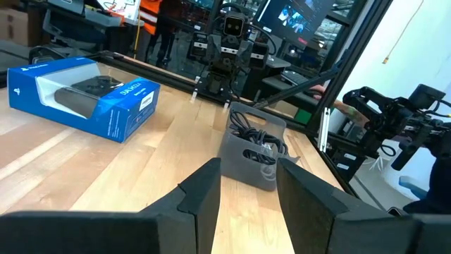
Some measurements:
[INFO] hand lateral shift for the blue box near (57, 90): Left by 0.280 m
[INFO] the blue box forward separation from fingertips along the tool axis: 0.258 m
